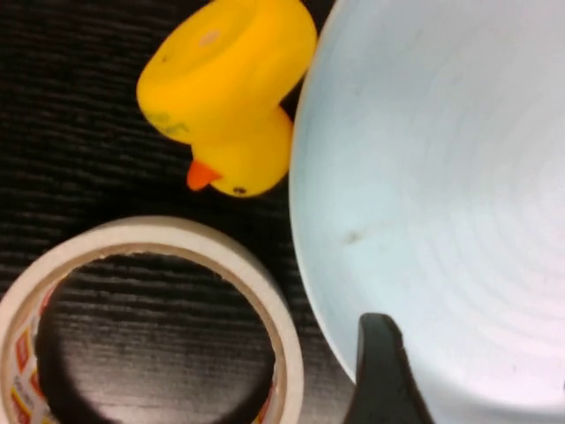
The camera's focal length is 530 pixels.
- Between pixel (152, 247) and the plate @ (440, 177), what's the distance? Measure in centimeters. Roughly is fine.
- 10 centimetres
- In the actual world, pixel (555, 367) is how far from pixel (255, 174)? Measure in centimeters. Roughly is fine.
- 14 centimetres
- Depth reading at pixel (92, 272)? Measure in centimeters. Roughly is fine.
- 19 centimetres
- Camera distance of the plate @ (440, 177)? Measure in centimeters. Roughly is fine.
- 19 centimetres
